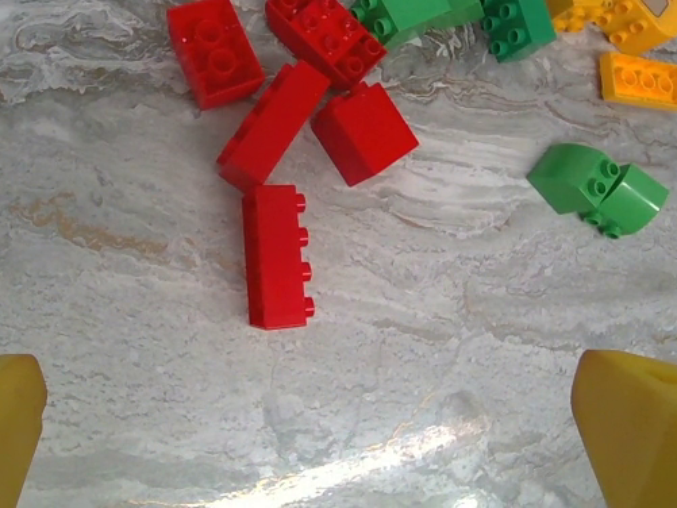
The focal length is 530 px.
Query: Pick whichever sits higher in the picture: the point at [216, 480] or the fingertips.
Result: The fingertips
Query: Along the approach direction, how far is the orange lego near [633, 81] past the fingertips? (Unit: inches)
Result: About 11.0 inches
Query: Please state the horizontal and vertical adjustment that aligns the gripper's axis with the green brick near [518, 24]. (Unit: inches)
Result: 4.9 inches to the right, then 0.9 inches up
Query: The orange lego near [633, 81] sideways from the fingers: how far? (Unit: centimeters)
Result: 21.8 centimeters to the right
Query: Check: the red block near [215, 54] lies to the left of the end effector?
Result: Yes
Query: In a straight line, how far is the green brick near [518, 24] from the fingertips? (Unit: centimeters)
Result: About 28.3 centimeters
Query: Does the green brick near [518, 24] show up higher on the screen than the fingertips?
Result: Yes
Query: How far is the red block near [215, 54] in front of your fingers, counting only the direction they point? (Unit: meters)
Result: About 0.189 meters
